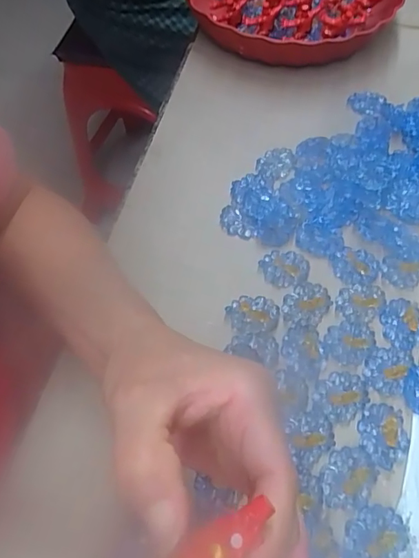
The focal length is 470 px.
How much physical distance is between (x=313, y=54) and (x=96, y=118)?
66.2cm

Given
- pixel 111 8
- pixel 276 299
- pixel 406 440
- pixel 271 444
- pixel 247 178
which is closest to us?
pixel 271 444

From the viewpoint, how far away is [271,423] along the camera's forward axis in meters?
0.18

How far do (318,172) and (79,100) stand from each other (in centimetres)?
70.6

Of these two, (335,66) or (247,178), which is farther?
(335,66)

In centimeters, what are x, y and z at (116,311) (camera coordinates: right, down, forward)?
(-4.8, 1.6, 25.3)

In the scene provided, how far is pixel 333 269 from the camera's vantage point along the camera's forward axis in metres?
0.36

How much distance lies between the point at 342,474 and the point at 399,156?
0.879 ft

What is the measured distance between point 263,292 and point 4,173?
7.81 inches

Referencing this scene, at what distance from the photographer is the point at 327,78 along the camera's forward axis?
47.0 cm

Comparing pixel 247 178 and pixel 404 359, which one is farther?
pixel 247 178

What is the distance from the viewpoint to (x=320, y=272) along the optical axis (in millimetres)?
364

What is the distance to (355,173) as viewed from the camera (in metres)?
0.39

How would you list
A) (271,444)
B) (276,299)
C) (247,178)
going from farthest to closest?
(247,178) → (276,299) → (271,444)

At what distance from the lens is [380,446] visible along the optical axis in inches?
11.91

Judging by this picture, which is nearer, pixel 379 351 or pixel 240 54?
pixel 379 351

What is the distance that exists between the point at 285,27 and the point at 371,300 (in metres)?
0.30

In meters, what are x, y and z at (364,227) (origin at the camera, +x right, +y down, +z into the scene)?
(0.126, -0.042, 0.367)

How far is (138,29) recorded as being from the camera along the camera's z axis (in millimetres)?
727

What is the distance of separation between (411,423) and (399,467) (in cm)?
2.9

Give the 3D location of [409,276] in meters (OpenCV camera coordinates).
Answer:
(0.156, -0.002, 0.355)

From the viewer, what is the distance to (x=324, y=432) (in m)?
0.30

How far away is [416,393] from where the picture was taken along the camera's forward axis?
310 millimetres
